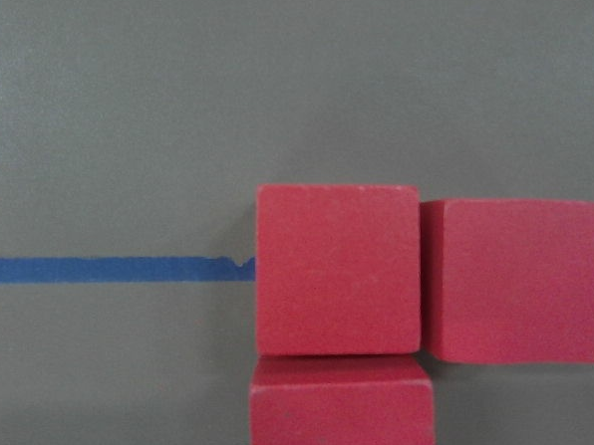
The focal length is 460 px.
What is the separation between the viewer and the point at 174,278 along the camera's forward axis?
0.603 ft

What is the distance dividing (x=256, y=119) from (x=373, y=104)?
4.8 centimetres

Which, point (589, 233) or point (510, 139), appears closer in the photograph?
point (589, 233)

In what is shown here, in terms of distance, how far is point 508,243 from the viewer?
0.137 m

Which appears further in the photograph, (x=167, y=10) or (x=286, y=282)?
(x=167, y=10)

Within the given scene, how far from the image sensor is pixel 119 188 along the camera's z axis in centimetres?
18.4

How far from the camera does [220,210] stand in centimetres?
18.6

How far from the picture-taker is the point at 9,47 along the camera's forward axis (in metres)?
0.183

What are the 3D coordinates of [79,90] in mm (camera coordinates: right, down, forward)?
(-86, -53, 184)

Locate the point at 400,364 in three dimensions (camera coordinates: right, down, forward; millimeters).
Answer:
(31, 43, 141)

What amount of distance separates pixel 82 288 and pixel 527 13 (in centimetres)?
21.4

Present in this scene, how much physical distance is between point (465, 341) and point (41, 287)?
15.6 centimetres

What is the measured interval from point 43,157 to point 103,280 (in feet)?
0.176

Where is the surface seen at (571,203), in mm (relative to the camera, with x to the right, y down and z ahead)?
(83, -6, 138)

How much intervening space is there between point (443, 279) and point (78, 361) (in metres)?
0.141

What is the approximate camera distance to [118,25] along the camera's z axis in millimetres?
185

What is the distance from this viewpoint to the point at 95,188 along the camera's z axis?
0.602 ft

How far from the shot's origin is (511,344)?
0.446 ft

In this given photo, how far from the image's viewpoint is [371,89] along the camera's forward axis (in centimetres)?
19.0

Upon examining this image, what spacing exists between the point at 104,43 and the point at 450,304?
0.163 meters
